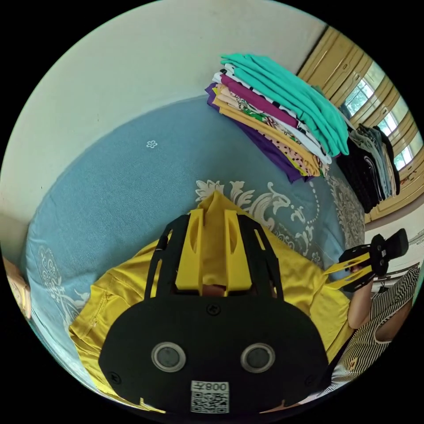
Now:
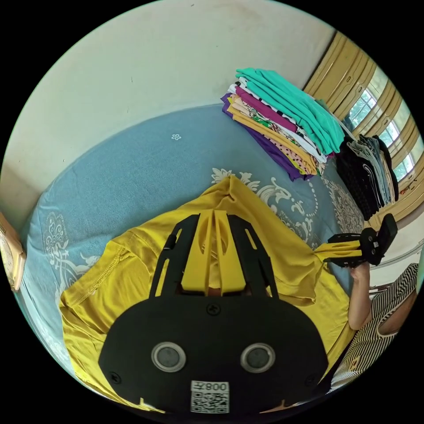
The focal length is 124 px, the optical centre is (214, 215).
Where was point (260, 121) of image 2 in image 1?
[252, 114]
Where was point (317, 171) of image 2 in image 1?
[321, 172]
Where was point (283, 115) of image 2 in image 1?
[281, 106]
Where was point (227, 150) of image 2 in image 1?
[214, 154]
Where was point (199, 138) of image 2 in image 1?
[179, 143]
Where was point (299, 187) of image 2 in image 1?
[299, 189]
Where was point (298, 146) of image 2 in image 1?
[298, 143]
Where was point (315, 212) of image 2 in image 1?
[316, 217]
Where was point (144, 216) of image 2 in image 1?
[124, 251]
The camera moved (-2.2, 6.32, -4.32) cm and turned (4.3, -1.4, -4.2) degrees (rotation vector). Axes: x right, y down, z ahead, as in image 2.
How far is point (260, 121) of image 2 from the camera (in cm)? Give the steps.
Match in image 1: (252, 114)
Lens distortion: too large to triangulate
Estimated depth ≈ 31.8 cm
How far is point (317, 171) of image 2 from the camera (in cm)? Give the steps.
Match in image 1: (321, 172)
Lens distortion: too large to triangulate
Estimated depth ≈ 29.5 cm
